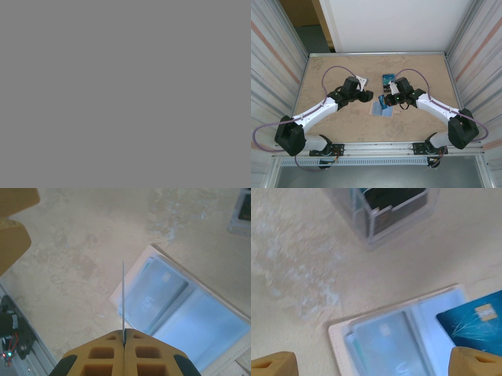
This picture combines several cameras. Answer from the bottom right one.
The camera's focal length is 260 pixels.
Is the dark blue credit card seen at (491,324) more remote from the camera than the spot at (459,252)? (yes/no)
no
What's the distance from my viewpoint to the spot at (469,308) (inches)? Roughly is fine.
about 6in
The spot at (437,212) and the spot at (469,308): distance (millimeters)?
about 203mm
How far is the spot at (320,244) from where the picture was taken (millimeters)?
about 264mm
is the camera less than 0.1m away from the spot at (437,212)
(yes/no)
no
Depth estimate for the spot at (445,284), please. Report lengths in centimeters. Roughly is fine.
about 30cm
